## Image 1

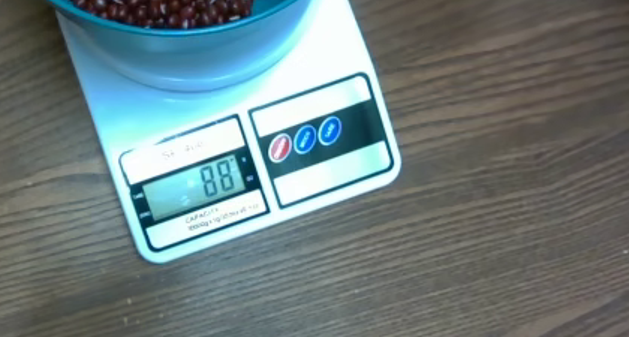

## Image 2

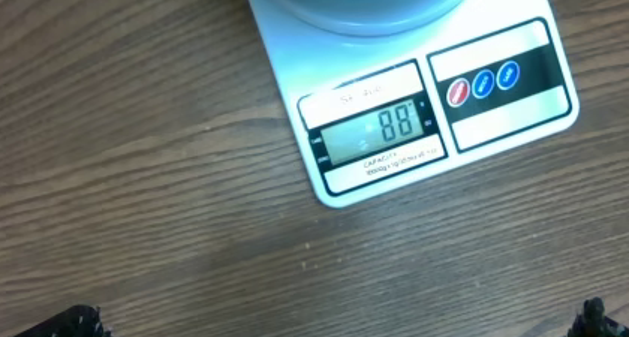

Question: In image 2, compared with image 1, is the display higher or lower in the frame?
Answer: Higher

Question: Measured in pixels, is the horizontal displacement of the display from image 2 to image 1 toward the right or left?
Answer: Left

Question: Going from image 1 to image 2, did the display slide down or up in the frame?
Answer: Up

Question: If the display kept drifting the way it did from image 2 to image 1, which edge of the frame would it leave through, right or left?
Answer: Left

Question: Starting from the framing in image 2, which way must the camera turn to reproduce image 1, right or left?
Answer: Right

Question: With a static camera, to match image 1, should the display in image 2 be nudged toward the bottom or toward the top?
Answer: Toward the bottom

